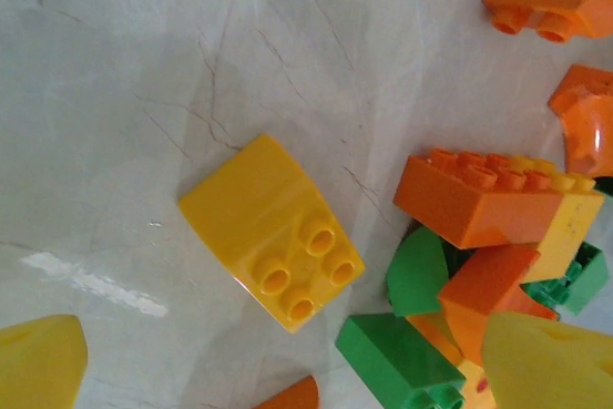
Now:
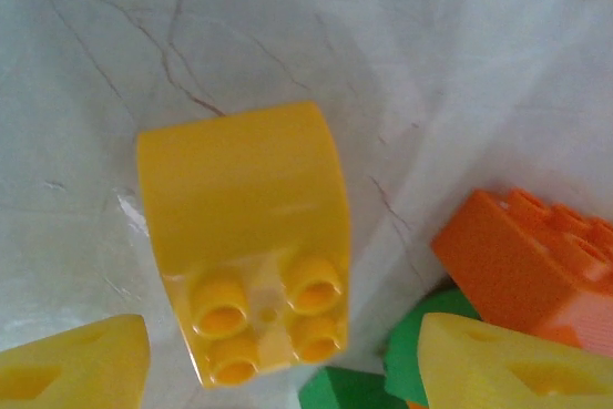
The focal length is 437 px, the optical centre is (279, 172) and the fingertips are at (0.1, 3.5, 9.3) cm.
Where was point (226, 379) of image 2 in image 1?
[298, 316]
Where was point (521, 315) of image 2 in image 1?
[458, 223]
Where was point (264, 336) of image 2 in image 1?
[310, 281]
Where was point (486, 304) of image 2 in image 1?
[438, 226]
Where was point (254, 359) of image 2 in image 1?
[309, 297]
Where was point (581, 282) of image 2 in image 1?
[482, 190]
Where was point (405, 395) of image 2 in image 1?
[413, 309]
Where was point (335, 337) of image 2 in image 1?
[350, 261]
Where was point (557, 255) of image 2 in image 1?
[466, 180]
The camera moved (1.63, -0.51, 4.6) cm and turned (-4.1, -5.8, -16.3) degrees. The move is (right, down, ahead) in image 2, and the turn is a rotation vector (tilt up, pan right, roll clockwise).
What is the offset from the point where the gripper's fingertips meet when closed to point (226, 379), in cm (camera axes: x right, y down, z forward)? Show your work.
In image 1: (298, 316)
Lens distortion: small
Without the rotation = (298, 316) rotated by (4.1, 5.8, 16.3) degrees = (305, 289)
Parallax in y = 289 - 379 = -90 px
Pixels from centre = 289 - 172 = 117 px
Depth = (focal length * move down - pixels from centre * move ahead) / parallax = (437 * (-0.51) - 117 * 4.6) / (-90) = (-222.87 - 538.2) / (-90) = -761.07 / (-90) = 8.5 cm
Right of the camera = (x - centre x) * depth / focal length = (226 - 279) * 8.5 / 437 = -1.0 cm
Down from the camera = (y - centre y) * depth / focal length = (379 - 172) * 8.5 / 437 = 4.0 cm
From the fingertips = (right, down, depth) - fingertips = (-1.0, 4.0, 8.5) - (0.1, 3.5, 9.3) = (-1.1, 0.5, -0.8) cm
If I closed now, would that point be between the fingertips? yes
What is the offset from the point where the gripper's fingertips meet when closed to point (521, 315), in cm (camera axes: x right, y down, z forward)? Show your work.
In image 1: (458, 223)
Lens distortion: small
Without the rotation = (458, 223) rotated by (4.1, 5.8, 16.3) degrees = (491, 250)
Parallax in y = 250 - 315 = -65 px
Pixels from centre = 250 - 172 = 78 px
Depth = (focal length * move down - pixels from centre * move ahead) / parallax = (437 * (-0.51) - 78 * 4.6) / (-65) = (-222.87 - 358.8) / (-65) = -581.67 / (-65) = 8.9 cm
Right of the camera = (x - centre x) * depth / focal length = (521 - 279) * 8.9 / 437 = 4.9 cm
Down from the camera = (y - centre y) * depth / focal length = (315 - 172) * 8.9 / 437 = 2.9 cm
From the fingertips = (right, down, depth) - fingertips = (4.9, 2.9, 8.9) - (0.1, 3.5, 9.3) = (4.8, -0.6, -0.4) cm
If I closed now, would that point be between the fingertips? maybe
